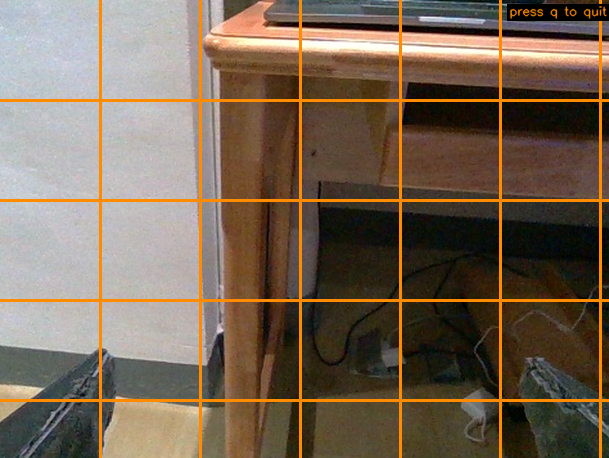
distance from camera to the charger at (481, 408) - 101.5 centimeters.
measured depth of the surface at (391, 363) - 111.1 centimeters.
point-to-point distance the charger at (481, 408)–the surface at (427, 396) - 10.5 centimeters.
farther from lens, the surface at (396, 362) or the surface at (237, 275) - The surface at (396, 362).
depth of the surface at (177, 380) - 94.2 centimeters.
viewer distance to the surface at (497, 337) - 112.4 centimeters.
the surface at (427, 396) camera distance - 105.6 centimeters.
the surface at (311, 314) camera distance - 113.2 centimeters.
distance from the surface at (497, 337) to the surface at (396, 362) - 22.6 centimeters.
